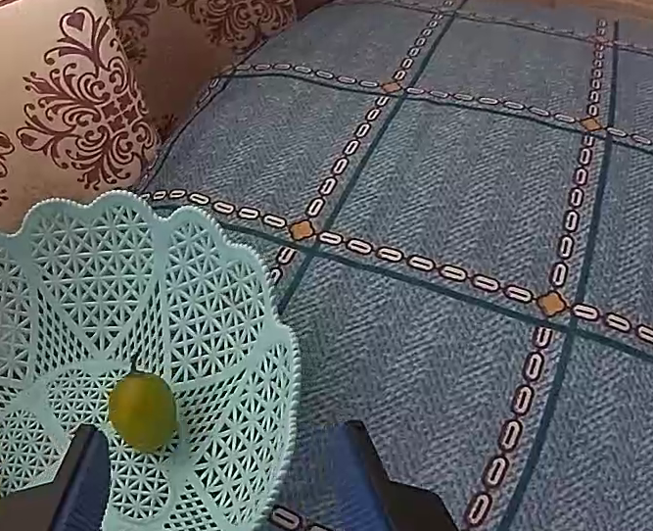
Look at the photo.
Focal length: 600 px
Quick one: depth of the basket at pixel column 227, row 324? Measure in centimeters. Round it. 24
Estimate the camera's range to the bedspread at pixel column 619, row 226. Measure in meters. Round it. 0.27
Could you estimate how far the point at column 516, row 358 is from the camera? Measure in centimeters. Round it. 24
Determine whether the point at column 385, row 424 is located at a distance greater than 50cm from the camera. no
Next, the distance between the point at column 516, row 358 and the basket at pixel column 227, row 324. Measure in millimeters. 121
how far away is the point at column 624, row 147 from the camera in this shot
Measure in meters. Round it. 0.31
